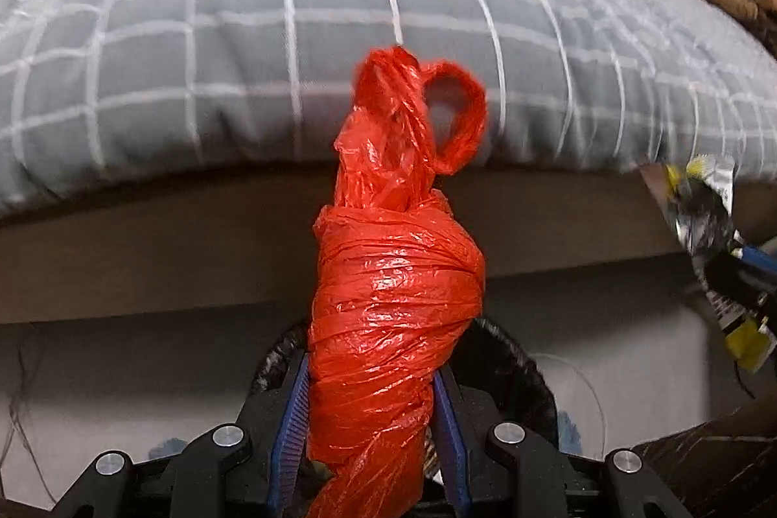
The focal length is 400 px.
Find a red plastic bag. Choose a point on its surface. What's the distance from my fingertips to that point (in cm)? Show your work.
Where the fingertips would meet: at (365, 370), depth ≈ 13.1 cm
Red plastic bag: at (400, 287), depth ≈ 10.4 cm
Ahead = object depth - fingertip depth = 10.4 - 13.1 = -2.7 cm
Right of the fingertips ≈ 0.9 cm
Down from the fingertips ≈ -2.9 cm
Straight-line distance = √(ahead² + right² + down²) = √((-2.7)² + 0.9² + (-2.9)²) = 4.1 cm
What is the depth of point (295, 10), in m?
0.152
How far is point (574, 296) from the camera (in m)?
0.684
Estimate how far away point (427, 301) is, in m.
0.104
